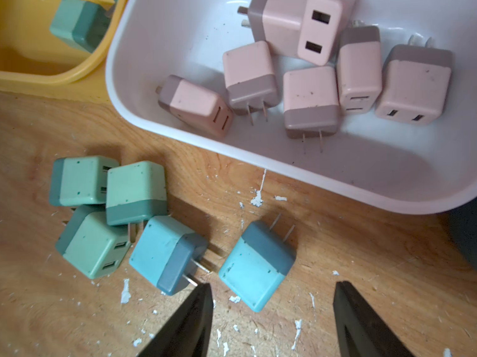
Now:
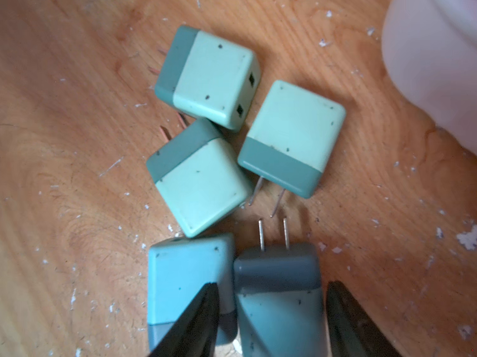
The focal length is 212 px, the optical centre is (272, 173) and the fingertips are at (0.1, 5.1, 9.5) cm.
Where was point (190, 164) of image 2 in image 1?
[79, 234]
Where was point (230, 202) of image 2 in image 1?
[107, 245]
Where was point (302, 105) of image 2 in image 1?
[124, 173]
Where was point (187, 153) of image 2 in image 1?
[75, 229]
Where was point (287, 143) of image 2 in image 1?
[124, 197]
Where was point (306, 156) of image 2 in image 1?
[137, 197]
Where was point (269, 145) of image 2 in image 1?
[116, 204]
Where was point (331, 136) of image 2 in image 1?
[145, 179]
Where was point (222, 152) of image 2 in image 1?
[95, 219]
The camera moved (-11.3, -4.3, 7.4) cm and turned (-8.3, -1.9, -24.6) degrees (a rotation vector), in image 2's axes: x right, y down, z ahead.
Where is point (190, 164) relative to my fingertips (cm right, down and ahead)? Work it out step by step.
In image 1: (79, 234)
Lens distortion: small
Without the rotation = (79, 234) rotated by (8.3, 1.9, 24.6) degrees = (91, 121)
Disparity in x = 91 - 190 = -99 px
Pixels from centre = 91 - 272 = -181 px
Depth = (focal length × move right - pixels from centre × move ahead) / disparity = (212 × (-11.3) - (-181) × 7.4) / (-99) = (-2395.6 - (-1339.4)) / (-99) = -1056.2 / (-99) = 10.7 cm
Right of the camera = (x - centre x) × depth / focal length = (190 - 272) × 10.7 / 212 = -4.1 cm
Down from the camera = (y - centre y) × depth / focal length = (164 - 173) × 10.7 / 212 = -0.5 cm
From the fingertips = (right, down, depth) - fingertips = (-4.1, -0.5, 10.7) - (0.1, 5.1, 9.5) = (-4.2, -5.6, 1.2) cm
If I closed now, would that point be between the fingertips? no
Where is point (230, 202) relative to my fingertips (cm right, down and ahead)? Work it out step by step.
In image 1: (107, 245)
Lens distortion: small
Without the rotation = (107, 245) rotated by (8.3, 1.9, 24.6) degrees = (112, 142)
Disparity in x = 112 - 230 = -118 px
Pixels from centre = 112 - 272 = -160 px
Depth = (focal length × move right - pixels from centre × move ahead) / disparity = (212 × (-11.3) - (-160) × 7.4) / (-118) = (-2395.6 - (-1184)) / (-118) = -1211.6 / (-118) = 10.3 cm
Right of the camera = (x - centre x) × depth / focal length = (230 - 272) × 10.3 / 212 = -2.0 cm
Down from the camera = (y - centre y) × depth / focal length = (202 - 173) × 10.3 / 212 = 1.4 cm
From the fingertips = (right, down, depth) - fingertips = (-2.0, 1.4, 10.3) - (0.1, 5.1, 9.5) = (-2.1, -3.7, 0.8) cm
If I closed now, would that point be between the fingertips? no
